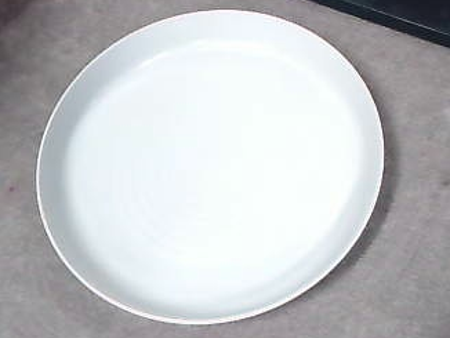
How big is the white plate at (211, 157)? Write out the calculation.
Actual span ≈ 18.5 cm
Edge pixels: (37, 167), (381, 167)
Apparent span = 381 - 37 = 344 px
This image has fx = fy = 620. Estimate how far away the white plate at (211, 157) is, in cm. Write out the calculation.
Depth = focal length × actual span / apparent span = 620 × 18.5 / 344 = 33.3 cm
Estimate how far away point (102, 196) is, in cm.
34.9
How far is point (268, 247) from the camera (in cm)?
32.5
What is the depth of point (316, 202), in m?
0.329
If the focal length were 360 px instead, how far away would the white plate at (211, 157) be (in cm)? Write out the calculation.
Depth = focal length × actual span / apparent span = 360 × 18.5 / 344 = 19.4 cm
